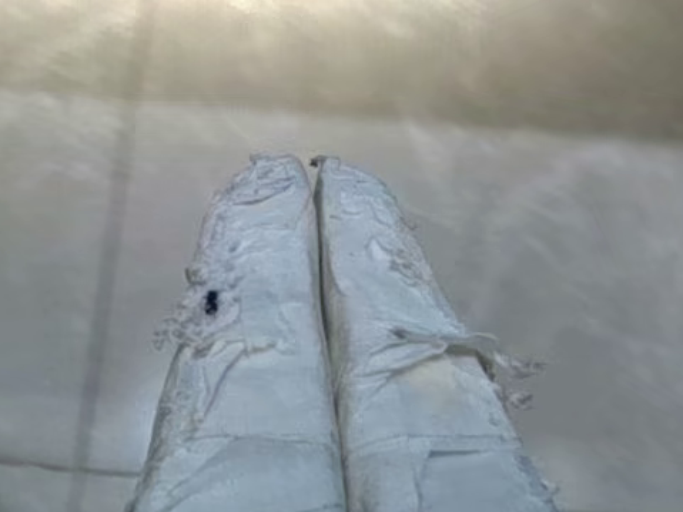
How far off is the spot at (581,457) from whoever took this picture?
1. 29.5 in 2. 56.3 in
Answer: 1. 29.5 in
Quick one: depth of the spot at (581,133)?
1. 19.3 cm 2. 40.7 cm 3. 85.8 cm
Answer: 3. 85.8 cm
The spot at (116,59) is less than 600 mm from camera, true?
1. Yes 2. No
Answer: 2. No
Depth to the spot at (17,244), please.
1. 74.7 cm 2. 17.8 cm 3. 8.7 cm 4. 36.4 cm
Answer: 1. 74.7 cm
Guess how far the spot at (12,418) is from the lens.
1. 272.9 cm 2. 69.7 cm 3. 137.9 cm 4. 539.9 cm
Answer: 2. 69.7 cm
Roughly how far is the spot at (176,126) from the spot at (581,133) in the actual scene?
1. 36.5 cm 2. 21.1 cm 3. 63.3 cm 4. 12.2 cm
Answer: 1. 36.5 cm
